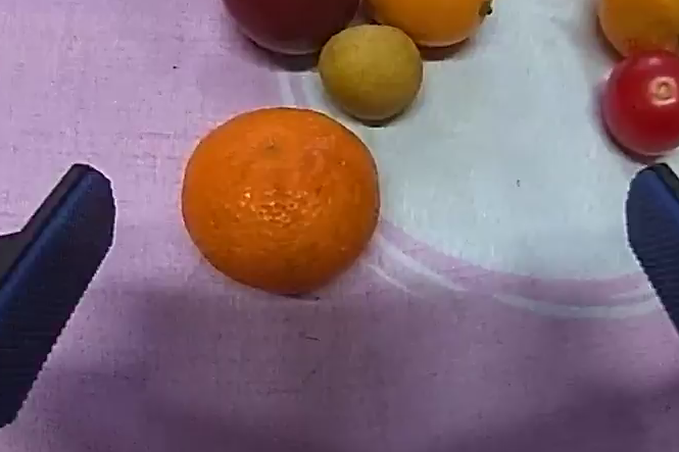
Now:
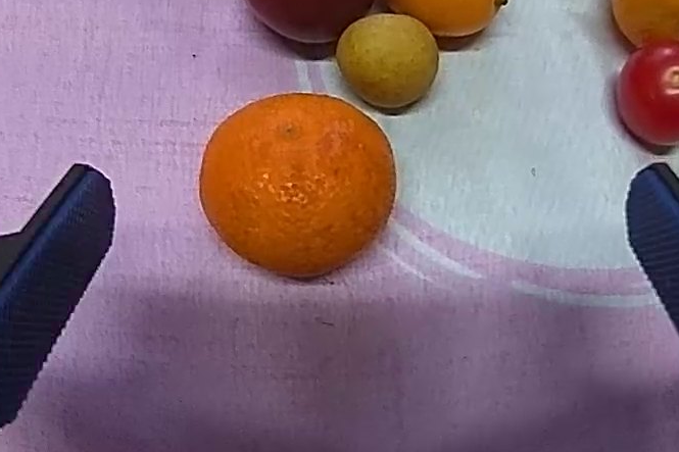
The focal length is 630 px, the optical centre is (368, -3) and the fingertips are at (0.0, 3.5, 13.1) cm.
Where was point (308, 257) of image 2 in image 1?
[292, 274]
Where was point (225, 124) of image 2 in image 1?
[206, 139]
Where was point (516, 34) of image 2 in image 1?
[500, 42]
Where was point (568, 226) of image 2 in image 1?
[551, 236]
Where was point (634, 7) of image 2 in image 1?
[620, 15]
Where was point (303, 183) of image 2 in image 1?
[286, 201]
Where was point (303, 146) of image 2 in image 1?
[285, 164]
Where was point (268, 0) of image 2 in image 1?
[249, 12]
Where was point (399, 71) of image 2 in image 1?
[382, 84]
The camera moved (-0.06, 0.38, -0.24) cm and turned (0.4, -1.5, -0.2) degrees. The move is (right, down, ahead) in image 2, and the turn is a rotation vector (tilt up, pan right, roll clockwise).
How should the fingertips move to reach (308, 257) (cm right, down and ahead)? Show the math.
In image 1: (292, 274)
Lens distortion: too large to triangulate
Estimated depth ≈ 12.2 cm
Right of the camera ≈ -1.2 cm
Down from the camera ≈ 5.4 cm
From the fingertips = (right, down, depth) - fingertips = (-1.2, 5.4, 12.2) - (0.0, 3.5, 13.1) = (-1.2, 1.9, -0.9) cm
Would closing now pinch that exact spot? maybe
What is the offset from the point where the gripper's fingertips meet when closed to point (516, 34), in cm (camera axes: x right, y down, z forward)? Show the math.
In image 1: (500, 42)
Lens distortion: too large to triangulate
Estimated depth ≈ 19.2 cm
Right of the camera = (x - centre x) × depth / focal length = (516 - 368) × 19.2 / 630 = 4.5 cm
Down from the camera = (y - centre y) × depth / focal length = (34 - (-3)) × 19.2 / 630 = 1.1 cm
From the fingertips = (right, down, depth) - fingertips = (4.5, 1.1, 19.2) - (0.0, 3.5, 13.1) = (4.5, -2.4, 6.1) cm
Would closing now pinch that exact spot? no
